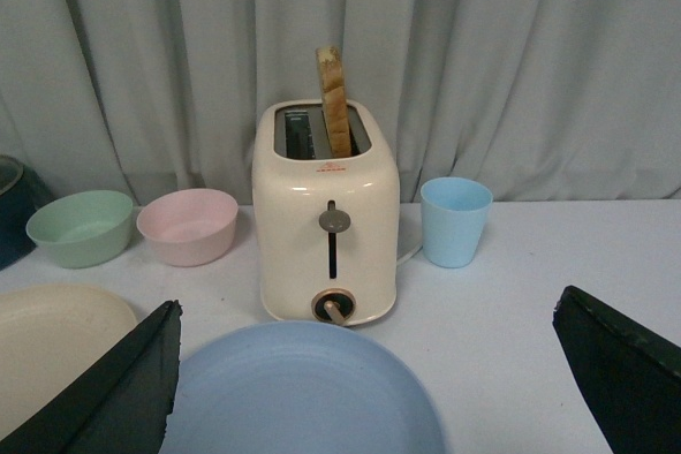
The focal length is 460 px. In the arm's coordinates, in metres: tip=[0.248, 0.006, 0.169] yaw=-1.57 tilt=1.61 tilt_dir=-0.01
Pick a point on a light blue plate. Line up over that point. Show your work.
Light blue plate: at (302, 401)
Where the gripper would land: below the image
Offset right in the image ≈ -0.023 m
Offset up in the image ≈ 0.169 m
Image right, in the arm's axes = (cos(yaw), sin(yaw)) = (cos(-1.57), sin(-1.57)) = (0.001, -1.000)
Image up, in the arm's axes = (-sin(yaw), cos(yaw)) = (1.000, 0.001)
Move = offset right * image right + offset up * image up = -0.023 * (0.001, -1.000) + 0.169 * (1.000, 0.001) = (0.169, 0.023) m
Goal = tip + move = (0.248, 0.006) + (0.169, 0.023) = (0.417, 0.029) m
Length of the move = sqrt(0.169^2 + 0.023^2) = 0.171 m
Lined up already (within 0.02 m)? 0.171 >= 0.02, so no
